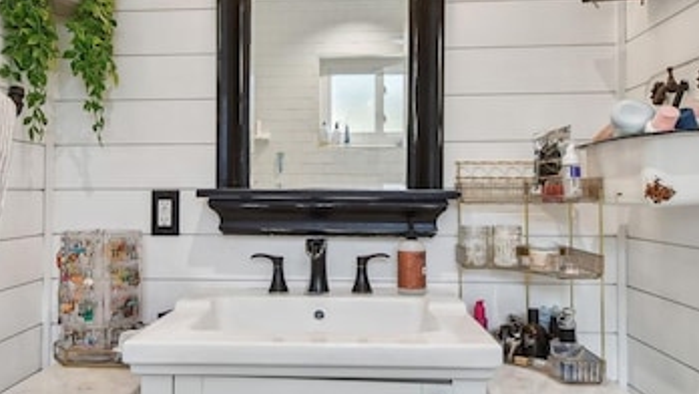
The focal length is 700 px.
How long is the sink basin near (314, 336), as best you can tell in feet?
1.9 feet
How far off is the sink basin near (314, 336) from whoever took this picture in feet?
3.7 feet
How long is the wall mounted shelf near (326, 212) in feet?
1.7 feet
